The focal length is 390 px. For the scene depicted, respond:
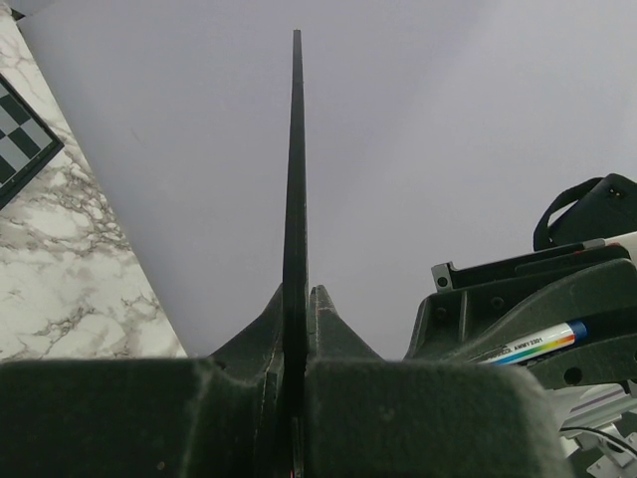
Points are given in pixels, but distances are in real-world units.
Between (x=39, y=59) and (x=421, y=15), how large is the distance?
0.661 metres

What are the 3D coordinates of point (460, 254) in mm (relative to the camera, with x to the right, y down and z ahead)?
(240, 18, 670)

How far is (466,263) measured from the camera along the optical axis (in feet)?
2.200

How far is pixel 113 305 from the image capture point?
553mm

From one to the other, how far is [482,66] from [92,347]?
27.83 inches

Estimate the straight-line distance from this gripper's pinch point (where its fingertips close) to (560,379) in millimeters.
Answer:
125

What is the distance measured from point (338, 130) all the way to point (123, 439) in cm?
66.5

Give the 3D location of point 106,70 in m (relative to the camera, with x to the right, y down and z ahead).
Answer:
(-0.375, -0.304, 0.675)

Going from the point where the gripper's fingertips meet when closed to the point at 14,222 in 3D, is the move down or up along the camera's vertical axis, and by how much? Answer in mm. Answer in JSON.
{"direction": "up", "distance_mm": 44}

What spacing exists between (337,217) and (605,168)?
17.72 inches

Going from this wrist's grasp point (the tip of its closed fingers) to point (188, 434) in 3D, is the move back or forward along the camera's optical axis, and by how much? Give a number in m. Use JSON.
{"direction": "back", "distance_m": 0.114}

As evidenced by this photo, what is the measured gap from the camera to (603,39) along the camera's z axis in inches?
24.23

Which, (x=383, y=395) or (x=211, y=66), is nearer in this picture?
(x=383, y=395)

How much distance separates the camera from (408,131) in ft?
2.140

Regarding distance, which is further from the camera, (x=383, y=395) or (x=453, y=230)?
(x=453, y=230)

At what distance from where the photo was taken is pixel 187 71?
2.196 feet

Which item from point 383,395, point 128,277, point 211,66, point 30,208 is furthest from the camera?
point 211,66

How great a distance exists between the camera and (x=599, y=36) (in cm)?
61.5

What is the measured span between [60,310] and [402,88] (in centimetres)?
59.0

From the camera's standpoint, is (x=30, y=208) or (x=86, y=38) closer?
(x=30, y=208)

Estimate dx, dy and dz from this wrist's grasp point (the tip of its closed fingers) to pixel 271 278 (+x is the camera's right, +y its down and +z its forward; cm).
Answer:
(-8.3, 4.3, 55.1)

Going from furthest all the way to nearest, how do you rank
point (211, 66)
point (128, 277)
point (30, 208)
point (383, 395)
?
point (211, 66), point (128, 277), point (30, 208), point (383, 395)

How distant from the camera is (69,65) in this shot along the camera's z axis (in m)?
0.676

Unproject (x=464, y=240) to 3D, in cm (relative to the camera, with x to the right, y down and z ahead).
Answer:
(24.6, -0.6, 66.8)

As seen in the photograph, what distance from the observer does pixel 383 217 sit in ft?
2.204

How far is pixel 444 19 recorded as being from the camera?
2.060 feet

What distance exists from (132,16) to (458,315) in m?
0.742
